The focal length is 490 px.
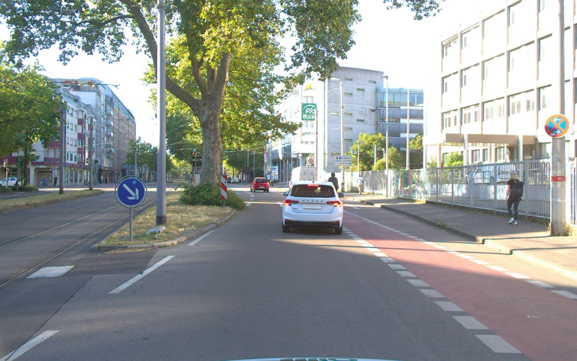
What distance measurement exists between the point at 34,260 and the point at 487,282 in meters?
7.88

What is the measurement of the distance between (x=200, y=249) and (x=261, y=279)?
10.3 ft

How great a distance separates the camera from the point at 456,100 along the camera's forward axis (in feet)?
207

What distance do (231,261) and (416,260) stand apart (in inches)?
141

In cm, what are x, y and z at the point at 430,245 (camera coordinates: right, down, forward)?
(328, 155, 1158)

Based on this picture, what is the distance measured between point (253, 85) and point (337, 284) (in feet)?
96.1

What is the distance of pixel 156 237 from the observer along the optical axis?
10976 mm

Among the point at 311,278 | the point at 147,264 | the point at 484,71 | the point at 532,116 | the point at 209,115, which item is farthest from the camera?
the point at 484,71

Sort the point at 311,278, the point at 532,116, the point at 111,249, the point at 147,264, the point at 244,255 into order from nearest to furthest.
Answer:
1. the point at 311,278
2. the point at 147,264
3. the point at 244,255
4. the point at 111,249
5. the point at 532,116

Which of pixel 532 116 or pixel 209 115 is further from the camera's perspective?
pixel 532 116

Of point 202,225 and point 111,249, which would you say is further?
point 202,225

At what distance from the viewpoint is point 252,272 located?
7915mm

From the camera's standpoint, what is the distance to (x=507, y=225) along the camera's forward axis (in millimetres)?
15396

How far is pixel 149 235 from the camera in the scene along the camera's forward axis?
11.1 metres

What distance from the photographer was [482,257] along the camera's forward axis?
10.0 meters

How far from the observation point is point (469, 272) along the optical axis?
324 inches

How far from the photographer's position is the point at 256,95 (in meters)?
35.6

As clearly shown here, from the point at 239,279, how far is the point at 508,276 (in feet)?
14.5

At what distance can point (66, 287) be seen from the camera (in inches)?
264

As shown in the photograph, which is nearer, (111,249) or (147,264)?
(147,264)

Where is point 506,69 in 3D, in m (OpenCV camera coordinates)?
(23.33, -11.24, 53.06)

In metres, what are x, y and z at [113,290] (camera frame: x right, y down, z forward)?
(-2.42, 1.45, 6.52)

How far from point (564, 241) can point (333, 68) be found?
10.1m
